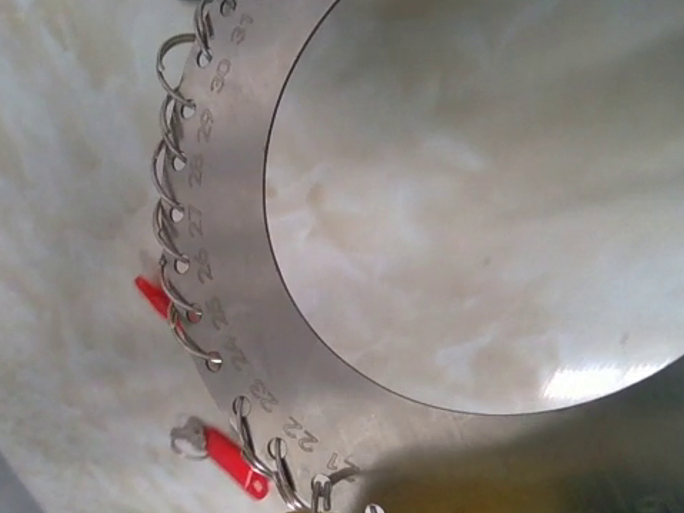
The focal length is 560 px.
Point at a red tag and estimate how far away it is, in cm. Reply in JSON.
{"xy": [222, 450], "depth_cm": 28.7}
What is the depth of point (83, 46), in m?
0.201
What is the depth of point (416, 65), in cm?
13.5
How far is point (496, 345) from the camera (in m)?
0.162
